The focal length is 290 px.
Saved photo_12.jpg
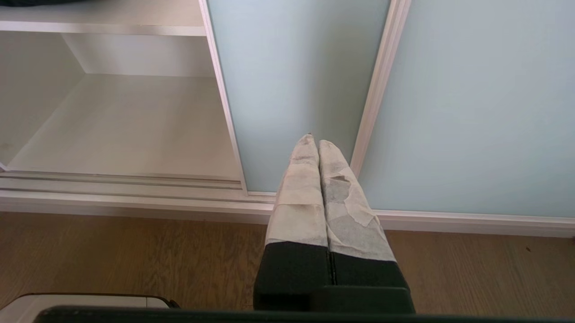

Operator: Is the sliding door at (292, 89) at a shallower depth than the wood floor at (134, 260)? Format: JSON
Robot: {"answer": true}
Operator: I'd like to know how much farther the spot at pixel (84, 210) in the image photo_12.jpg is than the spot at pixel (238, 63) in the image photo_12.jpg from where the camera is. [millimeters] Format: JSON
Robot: {"answer_mm": 353}
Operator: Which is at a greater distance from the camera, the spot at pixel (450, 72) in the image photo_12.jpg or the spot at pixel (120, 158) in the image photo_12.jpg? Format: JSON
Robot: {"answer": "spot at pixel (120, 158) in the image photo_12.jpg"}
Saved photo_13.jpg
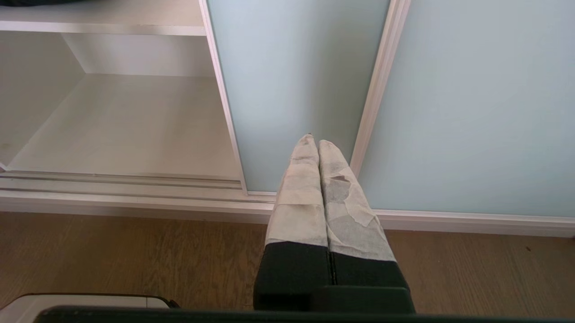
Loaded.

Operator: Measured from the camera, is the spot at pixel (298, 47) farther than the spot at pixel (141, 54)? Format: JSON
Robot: {"answer": false}
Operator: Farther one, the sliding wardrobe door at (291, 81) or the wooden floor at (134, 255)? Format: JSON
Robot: {"answer": "wooden floor"}
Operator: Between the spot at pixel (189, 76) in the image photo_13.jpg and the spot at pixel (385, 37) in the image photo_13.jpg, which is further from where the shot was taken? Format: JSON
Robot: {"answer": "spot at pixel (189, 76) in the image photo_13.jpg"}
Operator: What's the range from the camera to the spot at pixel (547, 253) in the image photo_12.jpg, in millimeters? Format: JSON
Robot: {"answer_mm": 837}
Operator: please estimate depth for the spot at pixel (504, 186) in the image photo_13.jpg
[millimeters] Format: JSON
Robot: {"answer_mm": 671}
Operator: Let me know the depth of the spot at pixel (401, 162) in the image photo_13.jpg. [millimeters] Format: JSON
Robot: {"answer_mm": 618}
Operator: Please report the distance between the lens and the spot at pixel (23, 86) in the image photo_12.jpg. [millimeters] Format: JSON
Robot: {"answer_mm": 896}
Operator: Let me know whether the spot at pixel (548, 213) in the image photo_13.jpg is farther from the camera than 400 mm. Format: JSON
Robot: {"answer": true}
